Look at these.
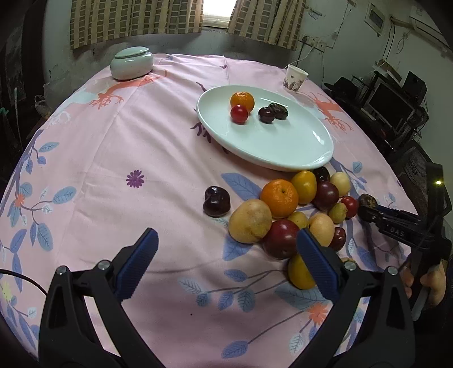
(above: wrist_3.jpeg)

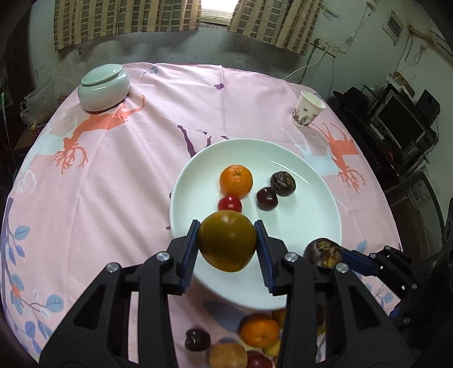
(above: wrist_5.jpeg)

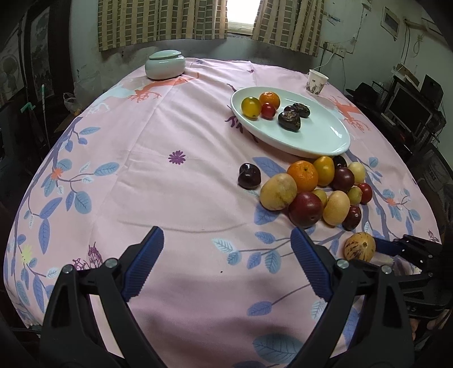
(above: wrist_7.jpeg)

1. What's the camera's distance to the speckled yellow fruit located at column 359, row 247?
From the lens, the speckled yellow fruit located at column 359, row 247 is about 5.6 inches away.
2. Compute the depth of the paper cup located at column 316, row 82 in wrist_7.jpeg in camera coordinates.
Measured from the camera, the paper cup located at column 316, row 82 in wrist_7.jpeg is 17.8 inches away.
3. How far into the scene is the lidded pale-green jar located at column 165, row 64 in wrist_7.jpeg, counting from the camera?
Along the camera's viewing axis, the lidded pale-green jar located at column 165, row 64 in wrist_7.jpeg is 16.8 inches out.
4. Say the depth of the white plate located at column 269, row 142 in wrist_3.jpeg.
The z-distance from the camera to the white plate located at column 269, row 142 in wrist_3.jpeg is 10.9 inches.
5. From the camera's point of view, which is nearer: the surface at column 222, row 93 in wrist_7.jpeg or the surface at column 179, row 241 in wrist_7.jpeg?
Measured from the camera, the closer of the surface at column 222, row 93 in wrist_7.jpeg and the surface at column 179, row 241 in wrist_7.jpeg is the surface at column 179, row 241 in wrist_7.jpeg.
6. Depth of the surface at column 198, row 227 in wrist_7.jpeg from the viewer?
The camera sees the surface at column 198, row 227 in wrist_7.jpeg at a depth of 7.0 inches.
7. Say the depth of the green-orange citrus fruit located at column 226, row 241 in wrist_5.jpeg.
Looking through the camera, the green-orange citrus fruit located at column 226, row 241 in wrist_5.jpeg is about 3.8 inches away.
